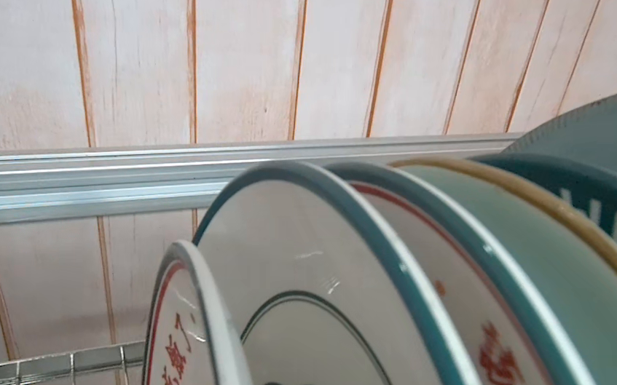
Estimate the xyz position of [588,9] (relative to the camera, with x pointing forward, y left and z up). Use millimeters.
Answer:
(441, -226, 134)

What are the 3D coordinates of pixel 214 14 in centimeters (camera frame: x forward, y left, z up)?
(32.7, 6.1, 10.2)

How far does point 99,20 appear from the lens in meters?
0.30

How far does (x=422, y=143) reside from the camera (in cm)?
38.7

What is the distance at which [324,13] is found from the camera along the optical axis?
1.167 feet

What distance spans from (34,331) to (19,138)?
0.457 feet

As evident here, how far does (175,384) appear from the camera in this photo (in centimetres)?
16.0

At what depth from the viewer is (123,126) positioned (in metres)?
0.33

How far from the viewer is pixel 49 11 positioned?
0.948ft

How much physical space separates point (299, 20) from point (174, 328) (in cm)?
24.5

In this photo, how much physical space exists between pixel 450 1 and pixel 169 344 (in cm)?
32.5

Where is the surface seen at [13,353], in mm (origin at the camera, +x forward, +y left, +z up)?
(348, 226, -115)

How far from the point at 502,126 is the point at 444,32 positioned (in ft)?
0.35

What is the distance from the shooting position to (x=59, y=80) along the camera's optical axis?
0.991 ft

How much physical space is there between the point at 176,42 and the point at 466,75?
0.23 meters

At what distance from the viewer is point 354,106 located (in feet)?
1.28

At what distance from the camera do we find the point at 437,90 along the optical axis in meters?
0.41
